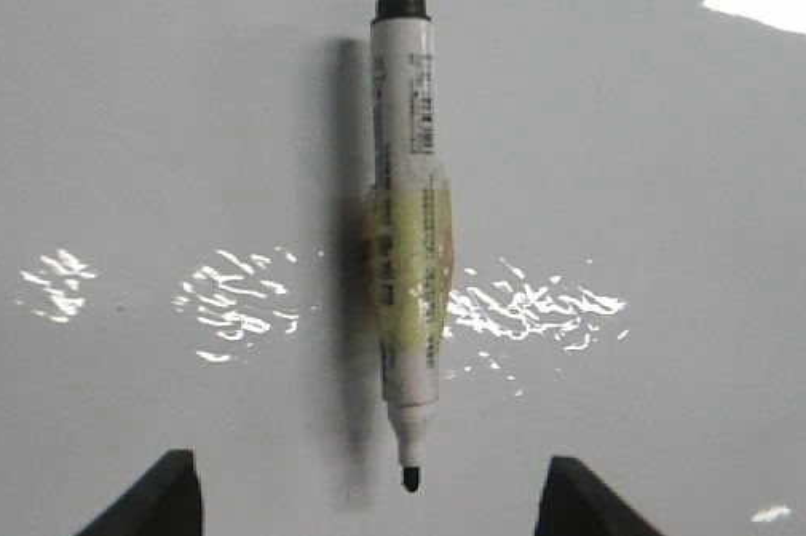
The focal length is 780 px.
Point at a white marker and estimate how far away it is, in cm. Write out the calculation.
Location: (409, 201)
Opposite edges: (367, 240), (450, 240)
Apparent size = 450 - 367 = 83 px
Actual size: about 2.2 cm
Distance from the camera = focal length * actual size / apparent size = 780 * 2.2 / 83 = 20.7 cm
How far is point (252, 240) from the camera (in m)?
0.211
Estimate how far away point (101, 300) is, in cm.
19.5
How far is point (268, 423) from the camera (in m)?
0.217
